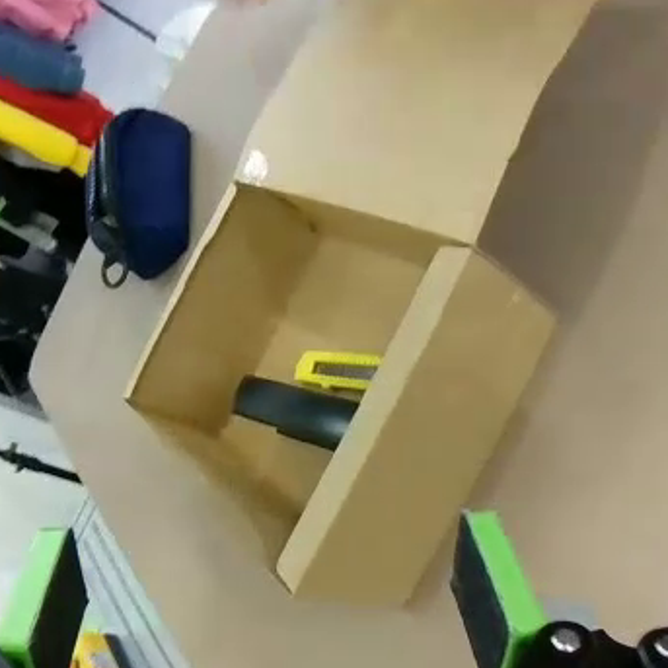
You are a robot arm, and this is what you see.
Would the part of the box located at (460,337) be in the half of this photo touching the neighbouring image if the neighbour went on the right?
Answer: yes
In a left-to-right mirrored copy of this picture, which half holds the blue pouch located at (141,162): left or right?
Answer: right
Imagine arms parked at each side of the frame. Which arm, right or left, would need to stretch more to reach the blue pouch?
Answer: right
